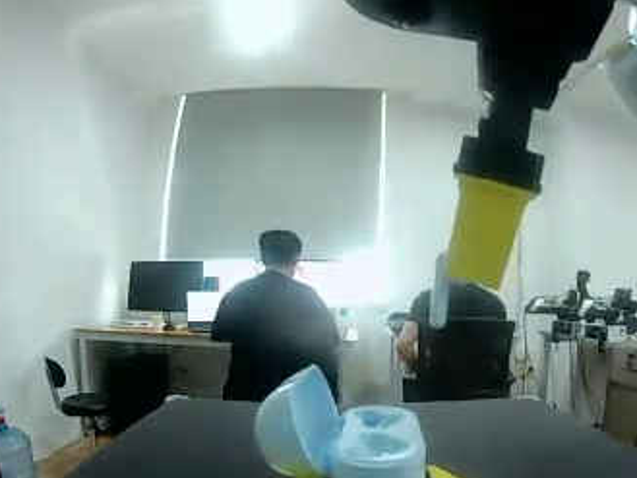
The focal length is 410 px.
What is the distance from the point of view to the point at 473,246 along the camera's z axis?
0.128m

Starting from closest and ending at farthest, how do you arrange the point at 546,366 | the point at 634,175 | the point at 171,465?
the point at 171,465 < the point at 546,366 < the point at 634,175

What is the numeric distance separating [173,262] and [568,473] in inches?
99.37

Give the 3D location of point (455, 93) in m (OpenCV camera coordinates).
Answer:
(1.001, -1.155, 2.878)

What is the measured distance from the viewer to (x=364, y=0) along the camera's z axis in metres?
0.159

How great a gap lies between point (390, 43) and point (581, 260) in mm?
2068

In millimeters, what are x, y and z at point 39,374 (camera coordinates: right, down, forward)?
(-1560, 631, 1762)

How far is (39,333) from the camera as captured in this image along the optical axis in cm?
181.0

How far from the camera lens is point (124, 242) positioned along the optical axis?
2758mm

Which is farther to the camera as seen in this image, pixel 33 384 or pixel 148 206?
pixel 148 206

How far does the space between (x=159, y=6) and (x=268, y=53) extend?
2.713 feet

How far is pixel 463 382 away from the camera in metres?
1.626

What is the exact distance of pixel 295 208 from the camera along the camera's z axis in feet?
9.283

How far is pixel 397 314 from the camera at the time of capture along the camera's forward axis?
209.6 cm

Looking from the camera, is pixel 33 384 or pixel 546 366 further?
pixel 546 366

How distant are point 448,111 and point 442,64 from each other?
47.4 centimetres

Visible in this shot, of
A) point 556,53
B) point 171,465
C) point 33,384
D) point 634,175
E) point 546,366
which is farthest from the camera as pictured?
point 634,175

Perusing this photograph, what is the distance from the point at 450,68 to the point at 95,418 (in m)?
2.969

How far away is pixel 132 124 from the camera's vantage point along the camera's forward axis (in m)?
2.799

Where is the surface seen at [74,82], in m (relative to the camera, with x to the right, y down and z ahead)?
(-1.516, -1.031, 2.065)

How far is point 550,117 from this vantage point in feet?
9.200

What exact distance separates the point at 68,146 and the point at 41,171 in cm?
29.1

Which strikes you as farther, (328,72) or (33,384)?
(328,72)
